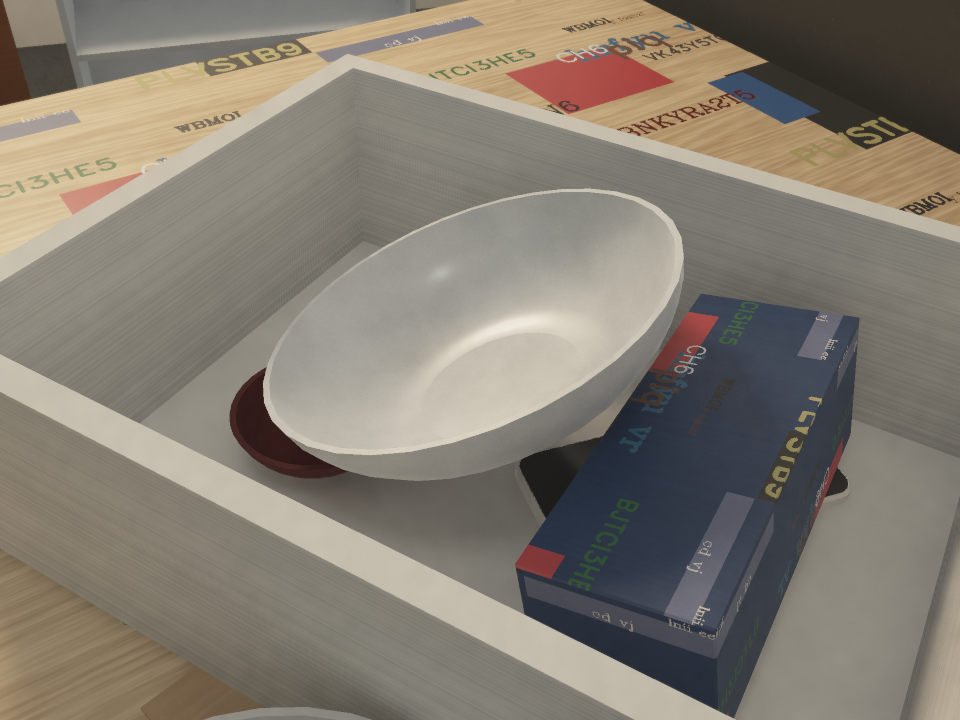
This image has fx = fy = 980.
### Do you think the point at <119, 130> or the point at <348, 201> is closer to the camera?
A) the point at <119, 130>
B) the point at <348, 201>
B) the point at <348, 201>

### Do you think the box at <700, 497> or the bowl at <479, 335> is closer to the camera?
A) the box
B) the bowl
A) the box

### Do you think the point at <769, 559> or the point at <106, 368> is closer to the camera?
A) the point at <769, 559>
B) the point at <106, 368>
A) the point at <769, 559>

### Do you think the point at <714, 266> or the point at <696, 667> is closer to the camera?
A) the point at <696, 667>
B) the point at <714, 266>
A) the point at <696, 667>

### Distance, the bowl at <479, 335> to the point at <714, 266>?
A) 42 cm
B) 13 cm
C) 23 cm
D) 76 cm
B) 13 cm

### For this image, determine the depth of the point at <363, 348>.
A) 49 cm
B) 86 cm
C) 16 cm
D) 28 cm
A) 49 cm

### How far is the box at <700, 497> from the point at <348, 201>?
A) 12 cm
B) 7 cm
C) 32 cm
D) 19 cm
C) 32 cm

